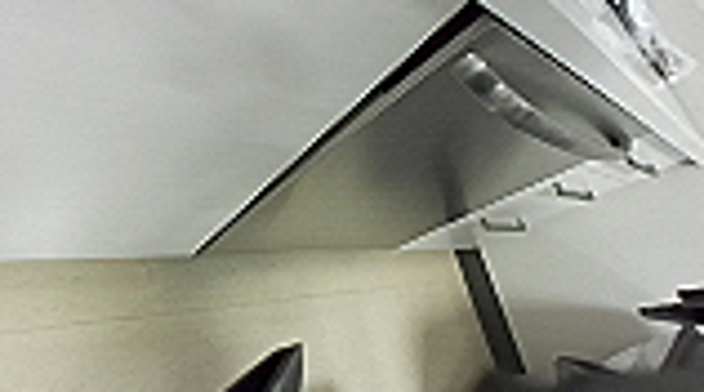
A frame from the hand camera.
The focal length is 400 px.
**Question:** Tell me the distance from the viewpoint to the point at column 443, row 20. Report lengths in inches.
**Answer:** 15.1 inches

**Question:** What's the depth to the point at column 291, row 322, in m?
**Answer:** 1.061 metres

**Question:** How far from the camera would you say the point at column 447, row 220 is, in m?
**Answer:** 1.093 metres

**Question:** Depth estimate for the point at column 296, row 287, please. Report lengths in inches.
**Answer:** 43.9 inches

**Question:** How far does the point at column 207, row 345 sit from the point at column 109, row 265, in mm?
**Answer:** 270 millimetres

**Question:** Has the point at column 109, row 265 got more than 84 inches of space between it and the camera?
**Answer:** Nope

